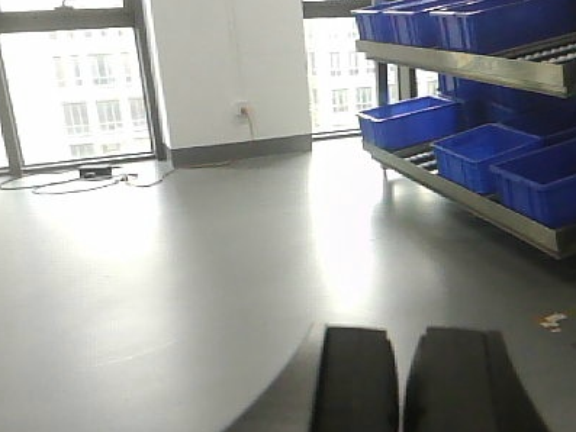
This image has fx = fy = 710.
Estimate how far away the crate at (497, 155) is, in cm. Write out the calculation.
Physical size ≈ 43.0 cm
Endpoints: (439, 175), (541, 141)
Apparent size = √((541 - 439)² + (175 - 141)²) = 108 px
Distance = focal length · physical size / apparent size = 710 · 43.0 / 108 = 282.7 cm
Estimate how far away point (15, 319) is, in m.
2.323
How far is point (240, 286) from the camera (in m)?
2.504
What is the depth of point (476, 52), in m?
2.593
